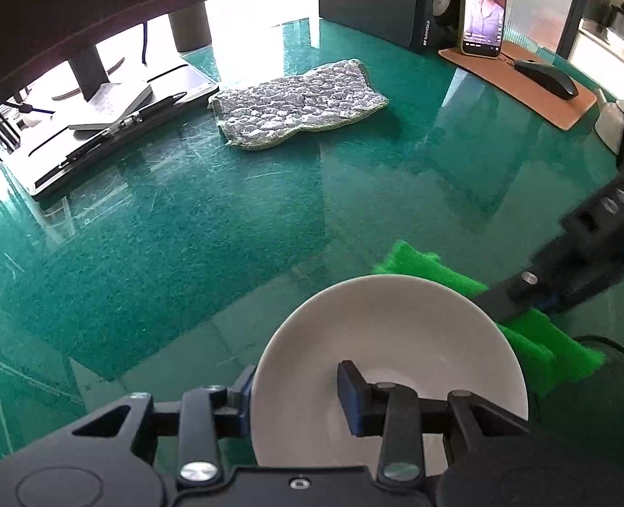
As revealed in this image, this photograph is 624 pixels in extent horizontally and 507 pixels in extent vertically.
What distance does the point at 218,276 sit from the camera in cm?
20.8

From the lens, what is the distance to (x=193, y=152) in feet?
0.909

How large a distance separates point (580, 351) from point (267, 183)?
0.743ft

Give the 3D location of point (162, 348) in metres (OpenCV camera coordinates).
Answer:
(-0.086, 0.053, 0.182)

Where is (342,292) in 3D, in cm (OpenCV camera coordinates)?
(1.2, 1.5, 13.5)

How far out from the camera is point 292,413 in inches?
4.46

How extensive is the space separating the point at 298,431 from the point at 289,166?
20.0cm

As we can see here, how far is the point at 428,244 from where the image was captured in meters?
0.221

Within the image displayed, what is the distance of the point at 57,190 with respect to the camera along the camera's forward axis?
26.3 centimetres

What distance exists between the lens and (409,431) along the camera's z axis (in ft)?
0.225

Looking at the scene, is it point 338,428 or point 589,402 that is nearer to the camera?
point 338,428

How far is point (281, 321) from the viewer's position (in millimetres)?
191

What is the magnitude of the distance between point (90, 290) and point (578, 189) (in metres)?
0.428

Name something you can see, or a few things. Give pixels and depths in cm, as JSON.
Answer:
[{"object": "green bench", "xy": [203, 228], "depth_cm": 22.9}, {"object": "white bowl", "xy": [389, 335], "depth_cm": 13.8}, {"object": "grey cloth", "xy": [296, 103], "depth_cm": 30.2}]

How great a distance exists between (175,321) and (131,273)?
53 mm

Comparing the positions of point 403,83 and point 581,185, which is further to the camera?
point 403,83

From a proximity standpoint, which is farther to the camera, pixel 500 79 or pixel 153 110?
pixel 500 79

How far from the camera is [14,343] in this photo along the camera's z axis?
0.179 meters
